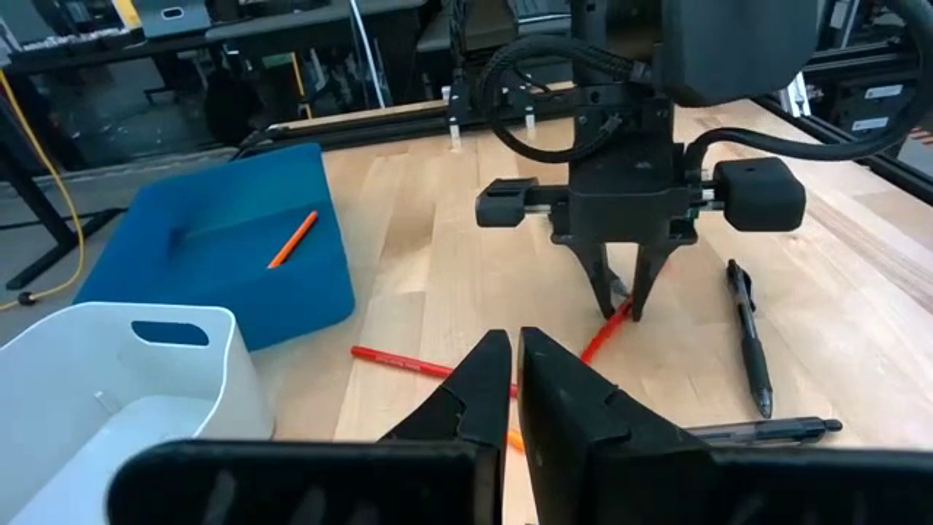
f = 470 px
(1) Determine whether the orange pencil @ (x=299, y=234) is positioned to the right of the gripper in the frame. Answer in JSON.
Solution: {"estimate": false}
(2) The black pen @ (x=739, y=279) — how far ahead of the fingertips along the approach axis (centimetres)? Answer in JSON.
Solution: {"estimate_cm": 21.4}
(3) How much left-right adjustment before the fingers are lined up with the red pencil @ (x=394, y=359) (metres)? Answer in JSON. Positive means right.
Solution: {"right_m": -0.063}
